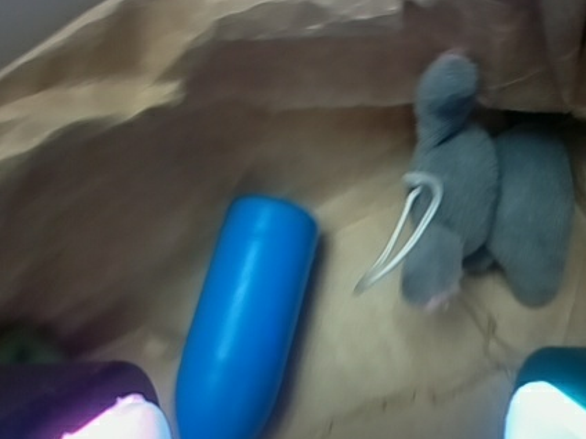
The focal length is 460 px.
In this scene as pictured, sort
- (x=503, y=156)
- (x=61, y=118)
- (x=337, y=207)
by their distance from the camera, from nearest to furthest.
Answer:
(x=61, y=118) → (x=503, y=156) → (x=337, y=207)

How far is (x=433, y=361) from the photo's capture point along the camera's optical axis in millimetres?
149

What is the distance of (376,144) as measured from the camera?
6.38 inches

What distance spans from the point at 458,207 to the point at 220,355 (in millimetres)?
82

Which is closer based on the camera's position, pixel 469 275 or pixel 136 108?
pixel 136 108

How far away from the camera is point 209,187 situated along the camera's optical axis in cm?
16.3

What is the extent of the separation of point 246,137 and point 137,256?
2.40 inches

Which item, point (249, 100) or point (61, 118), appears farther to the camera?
point (249, 100)

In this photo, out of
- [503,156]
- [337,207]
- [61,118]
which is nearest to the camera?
[61,118]

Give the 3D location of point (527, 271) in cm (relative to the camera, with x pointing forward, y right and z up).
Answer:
(13.5, 7.2, -1.6)

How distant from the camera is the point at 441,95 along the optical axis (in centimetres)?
11.0

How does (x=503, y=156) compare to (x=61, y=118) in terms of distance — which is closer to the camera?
(x=61, y=118)

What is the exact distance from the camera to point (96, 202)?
5.82 inches

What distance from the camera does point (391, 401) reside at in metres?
0.148

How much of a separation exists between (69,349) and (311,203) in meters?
0.105

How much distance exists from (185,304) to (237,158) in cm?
5.8

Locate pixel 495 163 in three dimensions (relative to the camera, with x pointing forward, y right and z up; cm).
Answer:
(12.3, 5.6, 1.6)

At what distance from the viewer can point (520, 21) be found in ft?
0.290

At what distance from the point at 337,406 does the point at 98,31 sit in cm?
12.9

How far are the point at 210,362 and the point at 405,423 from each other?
6.7 centimetres

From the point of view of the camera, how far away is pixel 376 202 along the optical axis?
169mm

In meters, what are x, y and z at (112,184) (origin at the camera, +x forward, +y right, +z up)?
(0.146, -0.057, 0.011)

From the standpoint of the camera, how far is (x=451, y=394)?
0.145 meters
